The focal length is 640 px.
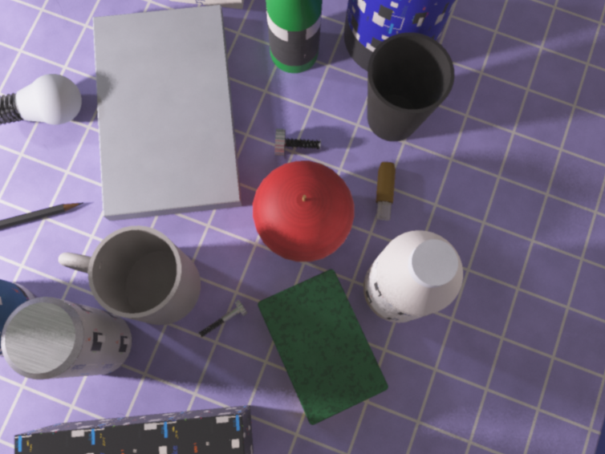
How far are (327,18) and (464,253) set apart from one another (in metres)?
0.257

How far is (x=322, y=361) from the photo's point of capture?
1.677ft

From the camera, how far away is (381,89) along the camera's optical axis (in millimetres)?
571

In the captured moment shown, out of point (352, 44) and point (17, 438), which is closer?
point (17, 438)

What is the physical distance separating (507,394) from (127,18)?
0.472 metres

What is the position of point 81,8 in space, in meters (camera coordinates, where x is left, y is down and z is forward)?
(0.210, -0.208, 0.605)

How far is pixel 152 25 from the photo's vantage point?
22.81 inches

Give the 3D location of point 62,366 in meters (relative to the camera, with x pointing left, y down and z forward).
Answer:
(0.154, 0.089, 0.408)

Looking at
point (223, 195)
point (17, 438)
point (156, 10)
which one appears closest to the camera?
point (17, 438)

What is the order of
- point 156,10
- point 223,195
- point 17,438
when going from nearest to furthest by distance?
point 17,438 < point 223,195 < point 156,10

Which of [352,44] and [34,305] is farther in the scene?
[352,44]

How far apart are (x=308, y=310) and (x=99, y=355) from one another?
6.46 inches

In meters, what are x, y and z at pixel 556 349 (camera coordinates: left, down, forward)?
(-0.218, 0.105, 0.545)

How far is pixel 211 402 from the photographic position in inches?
20.98

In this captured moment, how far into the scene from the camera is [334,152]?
0.579 metres

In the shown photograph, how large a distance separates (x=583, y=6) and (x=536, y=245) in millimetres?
244

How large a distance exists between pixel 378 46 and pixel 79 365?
0.321m

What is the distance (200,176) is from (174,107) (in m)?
0.067

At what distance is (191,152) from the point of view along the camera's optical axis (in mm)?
555

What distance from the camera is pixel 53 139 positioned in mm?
578

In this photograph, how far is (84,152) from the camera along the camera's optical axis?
576mm

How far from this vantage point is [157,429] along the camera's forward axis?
0.445m
